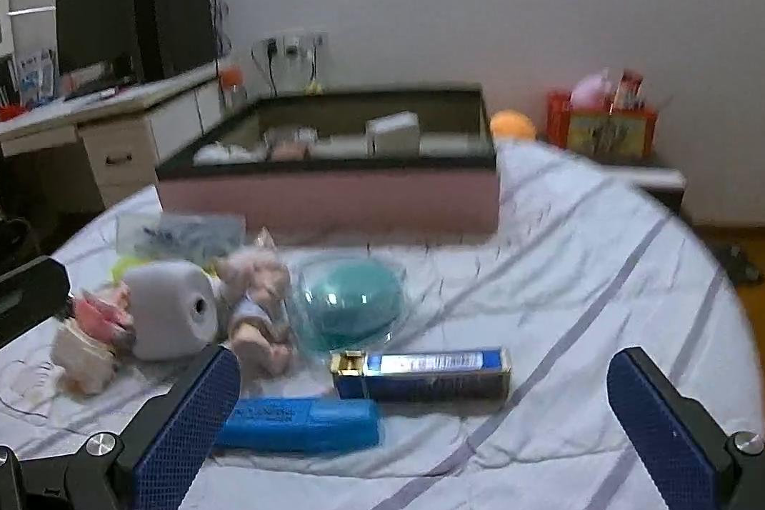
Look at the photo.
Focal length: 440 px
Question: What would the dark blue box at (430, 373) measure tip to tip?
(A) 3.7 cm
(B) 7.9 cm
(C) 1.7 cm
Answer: (B) 7.9 cm

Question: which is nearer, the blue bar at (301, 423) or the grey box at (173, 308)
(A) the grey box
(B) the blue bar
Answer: (B) the blue bar

